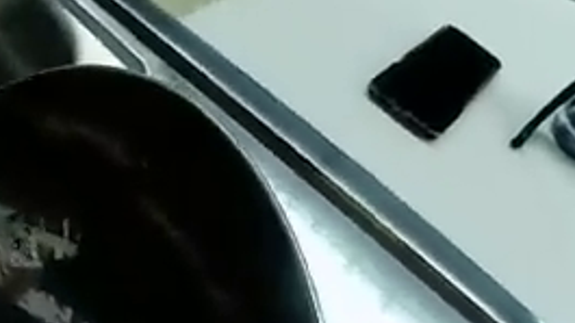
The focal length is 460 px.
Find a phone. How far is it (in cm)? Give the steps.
Position in the image: (432, 83)
Opposite edges: (406, 54), (465, 106)
Span in the image = √((465 - 406)² + (106 - 54)²) = 79 px
Actual span ≈ 7.3 cm
Distance = focal length · actual span / span in the image = 460 · 7.3 / 79 = 42.5 cm
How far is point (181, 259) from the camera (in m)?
0.14
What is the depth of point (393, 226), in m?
0.25
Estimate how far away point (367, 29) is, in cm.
43.0
